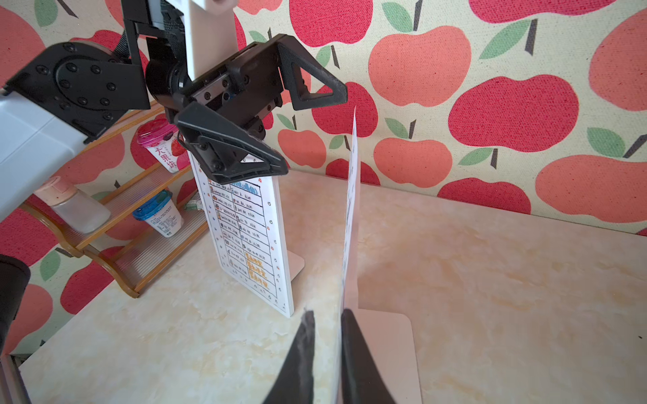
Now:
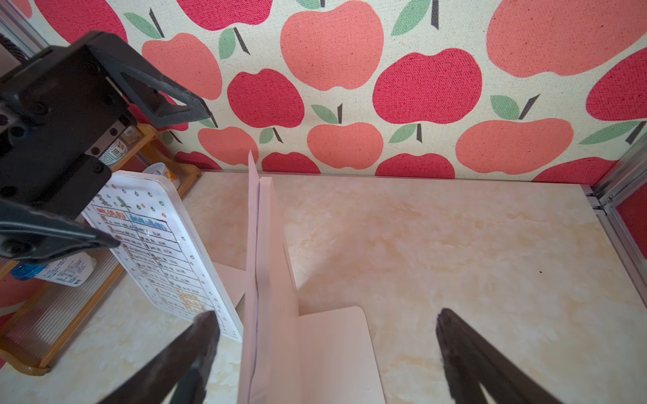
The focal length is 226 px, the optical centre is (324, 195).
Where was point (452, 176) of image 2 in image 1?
[527, 211]
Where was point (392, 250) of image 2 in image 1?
[448, 271]
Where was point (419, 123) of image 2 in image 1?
[495, 148]
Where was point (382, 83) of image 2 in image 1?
[461, 104]
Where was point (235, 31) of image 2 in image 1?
[331, 48]
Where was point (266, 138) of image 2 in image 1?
[336, 144]
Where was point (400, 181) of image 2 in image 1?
[466, 205]
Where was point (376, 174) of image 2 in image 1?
[439, 195]
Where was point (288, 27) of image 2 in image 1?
[379, 47]
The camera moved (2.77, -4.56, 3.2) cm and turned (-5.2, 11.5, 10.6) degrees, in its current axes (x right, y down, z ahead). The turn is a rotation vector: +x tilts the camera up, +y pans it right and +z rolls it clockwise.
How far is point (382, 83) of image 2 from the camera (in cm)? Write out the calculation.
Match in image 1: (461, 104)
Lens distortion: small, but non-square pixels can throw off triangulation
Estimated depth ≈ 43.0 cm
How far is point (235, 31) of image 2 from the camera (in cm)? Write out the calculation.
Match in image 1: (331, 48)
Lens distortion: small, but non-square pixels can throw off triangulation
Estimated depth ≈ 42.7 cm
